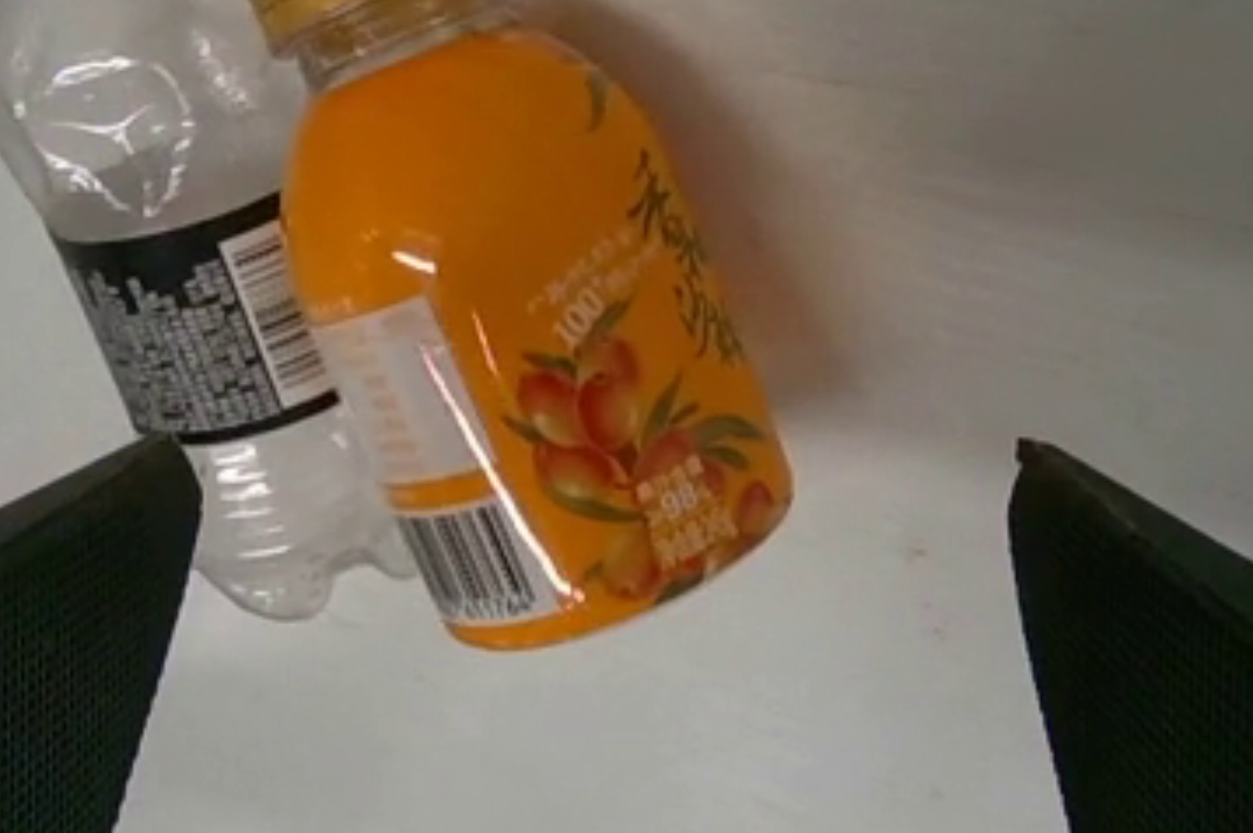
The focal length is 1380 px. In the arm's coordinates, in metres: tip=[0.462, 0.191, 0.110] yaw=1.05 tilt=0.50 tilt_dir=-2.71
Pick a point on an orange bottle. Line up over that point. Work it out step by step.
Orange bottle: pixel (509, 292)
Spot straight below the gripper: (859, 110)
Gap right in the image ≈ -0.032 m
Gap up in the image ≈ -0.010 m
Image right, in the arm's axes = (cos(yaw), sin(yaw)) = (cos(1.05), sin(1.05)) = (0.498, 0.867)
Image up, in the arm's axes = (-sin(yaw), cos(yaw)) = (-0.867, 0.498)
Move = gap right × image right + gap up × image up = -0.032 × (0.498, 0.867) + (-0.010) × (-0.867, 0.498) = (-0.007, -0.033) m
New position = tip + move = (0.462, 0.191) + (-0.007, -0.033) = (0.455, 0.158) m
Length of the move = √((-0.007)² + (-0.033)²) = 0.034 m
Lined up before moving (within 0.02 m)? 0.034 ≥ 0.02, so no
